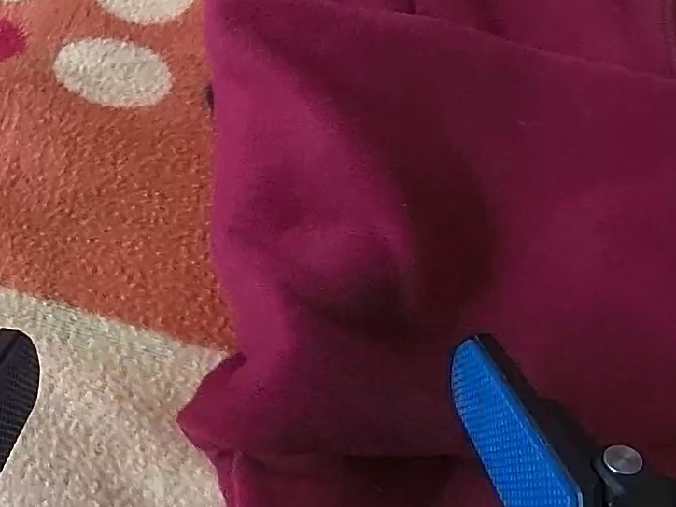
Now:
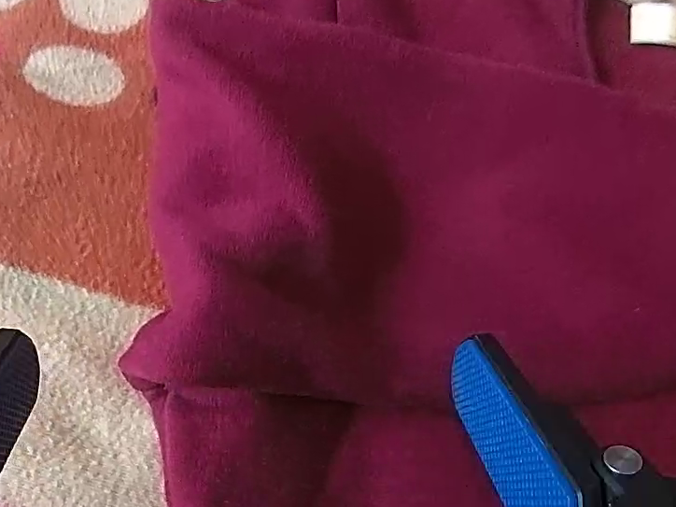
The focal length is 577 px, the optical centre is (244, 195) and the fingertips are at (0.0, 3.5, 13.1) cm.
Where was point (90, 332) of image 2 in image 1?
[140, 379]
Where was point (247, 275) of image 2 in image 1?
[324, 313]
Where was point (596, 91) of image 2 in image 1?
out of view
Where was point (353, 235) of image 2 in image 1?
[438, 260]
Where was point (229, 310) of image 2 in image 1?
[303, 353]
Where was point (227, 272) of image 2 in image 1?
[302, 309]
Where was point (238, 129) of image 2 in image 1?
[315, 141]
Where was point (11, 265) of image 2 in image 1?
[45, 298]
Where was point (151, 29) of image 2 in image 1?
[204, 20]
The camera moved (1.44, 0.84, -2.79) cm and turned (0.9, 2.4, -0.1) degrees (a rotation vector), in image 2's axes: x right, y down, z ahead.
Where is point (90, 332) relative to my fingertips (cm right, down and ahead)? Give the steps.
Same point in image 1: (140, 379)
Lens distortion: small
Without the rotation = (140, 379) rotated by (-0.9, -2.4, 0.1) degrees = (114, 390)
Parallax in y = 390 - 332 = 58 px
Pixels from centre = 390 - 195 = 195 px
Depth = (focal length * move down - pixels from centre * move ahead) / parallax = (577 * 0.84 - 195 * (-2.79)) / 58 = (484.68 - (-544.05)) / 58 = 1028.73 / 58 = 17.7 cm
Right of the camera ~ -5.0 cm
Down from the camera ~ 4.4 cm
Offset = (right, down, depth) - fingertips = (-5.0, 4.4, 17.7) - (0.0, 3.5, 13.1) = (-5.0, 0.9, 4.6) cm
If I closed now, would that point be between the fingertips? no
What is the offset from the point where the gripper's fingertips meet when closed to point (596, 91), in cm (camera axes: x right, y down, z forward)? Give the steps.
Same point in image 1: out of view, so can't triangulate
Estimated depth ~ 19.8 cm
Right of the camera ~ 14.1 cm
Down from the camera ~ -4.2 cm
Offset = (right, down, depth) - fingertips = (14.1, -4.2, 19.8) - (0.0, 3.5, 13.1) = (14.1, -7.7, 6.7) cm
If I closed now, would that point be between the fingertips? no
